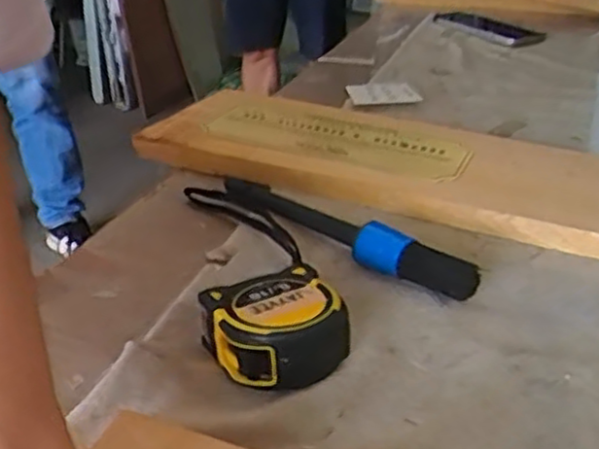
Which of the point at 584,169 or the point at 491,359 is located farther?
the point at 584,169

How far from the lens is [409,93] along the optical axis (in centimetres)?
73.0

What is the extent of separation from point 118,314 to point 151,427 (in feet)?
0.362

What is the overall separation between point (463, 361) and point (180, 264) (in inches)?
7.53

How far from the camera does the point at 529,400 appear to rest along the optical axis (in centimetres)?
35.5

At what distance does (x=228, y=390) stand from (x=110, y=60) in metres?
2.667

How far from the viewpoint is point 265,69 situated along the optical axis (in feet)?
7.052

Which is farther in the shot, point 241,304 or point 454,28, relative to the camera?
point 454,28

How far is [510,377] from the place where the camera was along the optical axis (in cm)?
37.0

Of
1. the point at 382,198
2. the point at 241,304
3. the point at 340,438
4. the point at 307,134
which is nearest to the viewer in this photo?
the point at 340,438

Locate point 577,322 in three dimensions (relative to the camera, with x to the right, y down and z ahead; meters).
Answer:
(0.164, 0.058, 0.417)

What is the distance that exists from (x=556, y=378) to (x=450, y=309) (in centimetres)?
7.2

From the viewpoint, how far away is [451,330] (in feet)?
1.318

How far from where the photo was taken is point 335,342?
0.353 meters

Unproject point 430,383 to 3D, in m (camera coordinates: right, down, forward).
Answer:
(0.067, 0.081, 0.362)

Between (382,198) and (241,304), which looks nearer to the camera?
(241,304)

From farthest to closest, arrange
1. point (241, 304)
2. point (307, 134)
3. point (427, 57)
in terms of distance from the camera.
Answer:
point (427, 57) > point (307, 134) > point (241, 304)

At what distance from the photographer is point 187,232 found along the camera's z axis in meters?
0.500

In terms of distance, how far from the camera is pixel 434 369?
1.218ft

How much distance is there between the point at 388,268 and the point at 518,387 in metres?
0.113

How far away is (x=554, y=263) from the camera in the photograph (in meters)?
0.478

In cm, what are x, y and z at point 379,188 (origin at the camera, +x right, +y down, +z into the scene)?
(6.1, -2.8, 54.1)

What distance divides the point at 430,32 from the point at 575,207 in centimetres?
61.4
